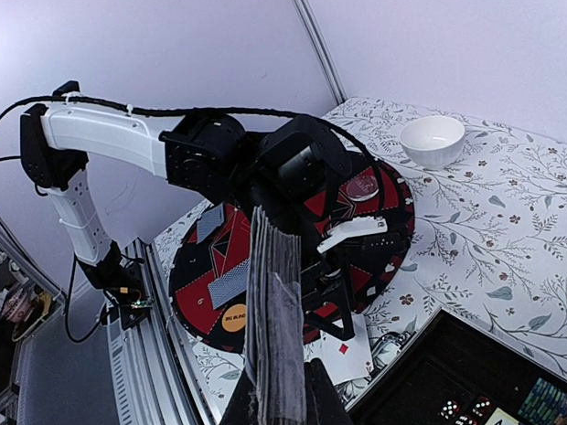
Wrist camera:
the spot at (122, 22) depth from viewpoint - 57 cm
the spot at (182, 266) z distance from camera - 60 cm
farthest of the spot at (84, 212) and the spot at (194, 416) - The spot at (84, 212)
far object the spot at (321, 36) vs the spot at (15, 279) - The spot at (15, 279)
depth at the spot at (195, 126) - 29 cm
